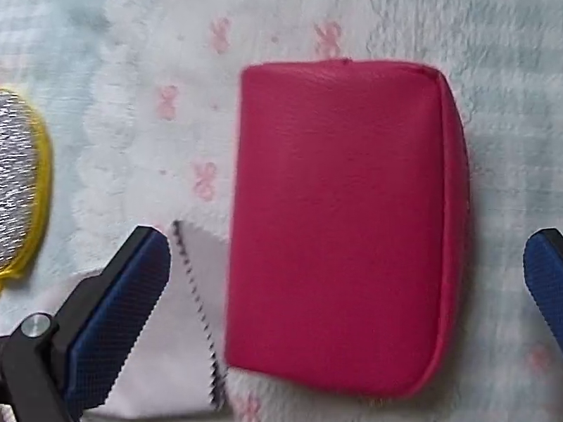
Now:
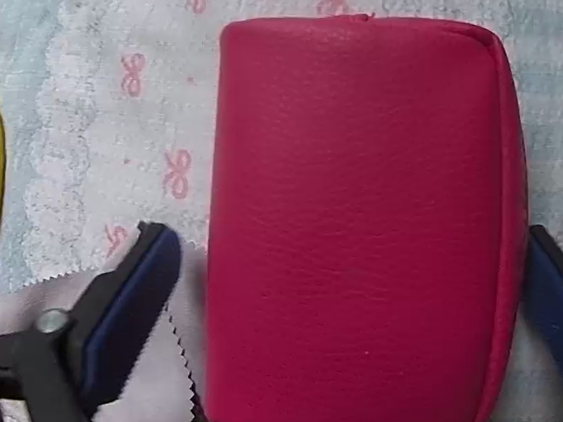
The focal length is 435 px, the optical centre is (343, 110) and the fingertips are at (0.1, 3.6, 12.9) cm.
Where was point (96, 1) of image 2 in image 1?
[134, 41]
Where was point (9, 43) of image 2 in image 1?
[54, 73]
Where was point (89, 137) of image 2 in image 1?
[130, 153]
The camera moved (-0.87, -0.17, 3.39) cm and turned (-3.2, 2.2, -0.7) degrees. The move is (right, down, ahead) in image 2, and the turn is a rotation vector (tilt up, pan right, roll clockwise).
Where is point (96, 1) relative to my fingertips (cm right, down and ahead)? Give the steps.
Same point in image 1: (134, 41)
Lens distortion: too large to triangulate
Depth by eye ~ 14.8 cm
Right of the camera ~ -9.7 cm
Down from the camera ~ -4.3 cm
Offset = (right, down, depth) - fingertips = (-9.7, -4.3, 14.8) - (0.1, 3.6, 12.9) = (-9.8, -7.9, 1.9) cm
Between the fingers? no
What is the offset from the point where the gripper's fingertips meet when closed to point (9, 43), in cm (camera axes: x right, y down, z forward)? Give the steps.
Same point in image 1: (54, 73)
Lens distortion: too large to triangulate
Depth by eye ~ 15.7 cm
Right of the camera ~ -15.6 cm
Down from the camera ~ -3.1 cm
Offset = (right, down, depth) - fingertips = (-15.6, -3.1, 15.7) - (0.1, 3.6, 12.9) = (-15.7, -6.7, 2.8) cm
Between the fingers? no
